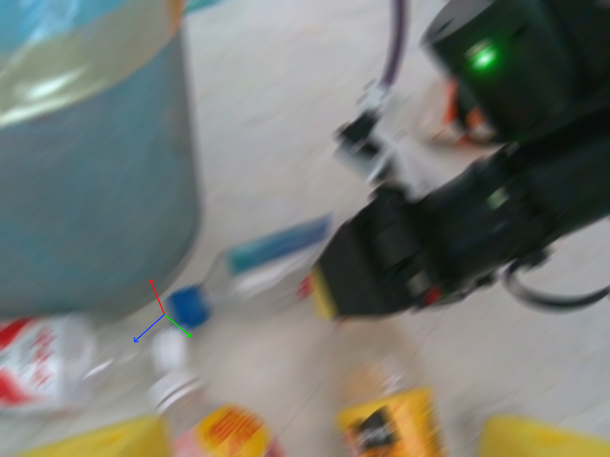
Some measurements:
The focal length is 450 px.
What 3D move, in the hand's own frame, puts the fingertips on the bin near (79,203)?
Left by 12.4 centimeters, up by 0.5 centimeters, forward by 15.0 centimeters
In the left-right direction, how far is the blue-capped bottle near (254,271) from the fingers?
Left by 5.1 centimeters
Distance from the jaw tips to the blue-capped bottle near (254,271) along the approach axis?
Roughly 24.1 centimeters
